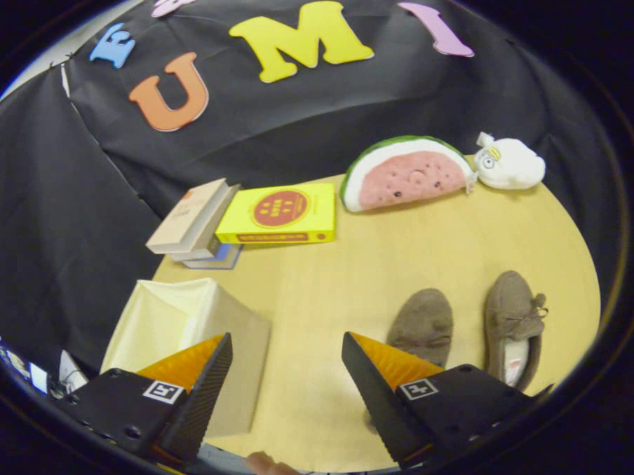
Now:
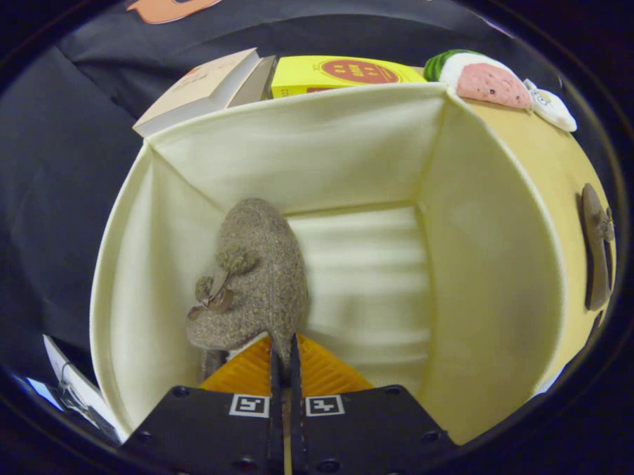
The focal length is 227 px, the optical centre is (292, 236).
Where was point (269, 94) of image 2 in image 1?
[216, 239]
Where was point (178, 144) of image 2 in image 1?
[147, 288]
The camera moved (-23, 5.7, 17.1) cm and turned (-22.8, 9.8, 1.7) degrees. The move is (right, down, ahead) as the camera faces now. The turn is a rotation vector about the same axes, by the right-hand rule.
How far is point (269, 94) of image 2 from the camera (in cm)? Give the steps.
Same point in image 1: (216, 239)
Lens distortion: too large to triangulate
Estimated depth ≈ 27.6 cm
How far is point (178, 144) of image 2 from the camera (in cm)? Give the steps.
Same point in image 1: (147, 288)
Lens distortion: too large to triangulate
Estimated depth ≈ 12.5 cm
